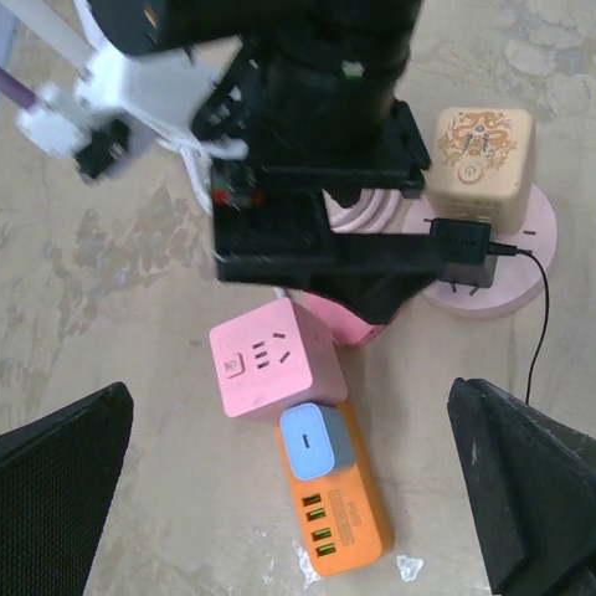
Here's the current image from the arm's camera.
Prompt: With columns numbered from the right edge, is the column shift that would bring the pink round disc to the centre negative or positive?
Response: positive

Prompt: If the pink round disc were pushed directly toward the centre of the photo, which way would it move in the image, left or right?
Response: left

